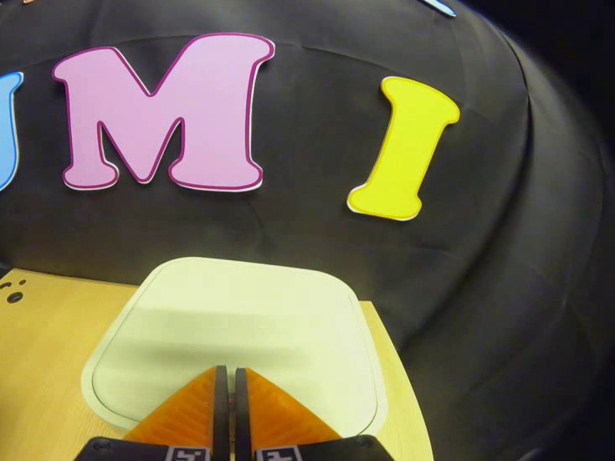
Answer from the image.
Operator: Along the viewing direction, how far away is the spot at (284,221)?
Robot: roughly 461 mm
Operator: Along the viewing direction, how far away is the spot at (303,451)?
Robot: roughly 57 mm
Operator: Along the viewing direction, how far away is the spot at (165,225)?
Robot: roughly 425 mm
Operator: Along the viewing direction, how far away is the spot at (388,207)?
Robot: roughly 471 mm
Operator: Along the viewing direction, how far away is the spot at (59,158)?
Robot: roughly 291 mm
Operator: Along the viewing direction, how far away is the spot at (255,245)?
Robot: roughly 484 mm
